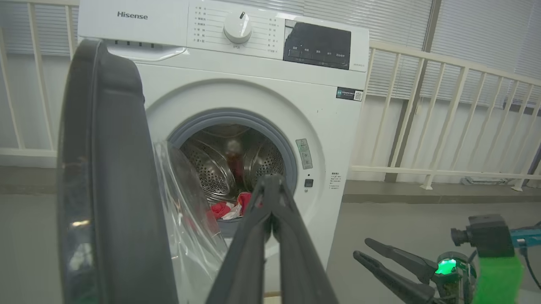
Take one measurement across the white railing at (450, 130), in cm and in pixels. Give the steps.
Actual span ≈ 89.9 cm
Endpoints: (441, 175), (465, 61)
Span in pixels = √((465 − 441)² + (175 − 61)²) = 116 px
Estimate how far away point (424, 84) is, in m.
1.501
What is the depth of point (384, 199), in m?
1.591
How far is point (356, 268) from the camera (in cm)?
91.0
